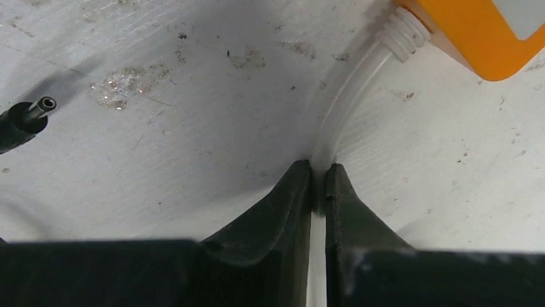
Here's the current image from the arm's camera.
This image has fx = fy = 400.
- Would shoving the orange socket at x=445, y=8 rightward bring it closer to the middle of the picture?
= no
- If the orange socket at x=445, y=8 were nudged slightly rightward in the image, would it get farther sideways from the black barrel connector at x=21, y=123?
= yes
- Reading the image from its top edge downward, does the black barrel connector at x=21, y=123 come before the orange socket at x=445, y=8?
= no
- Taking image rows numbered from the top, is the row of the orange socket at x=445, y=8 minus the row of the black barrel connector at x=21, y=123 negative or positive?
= negative
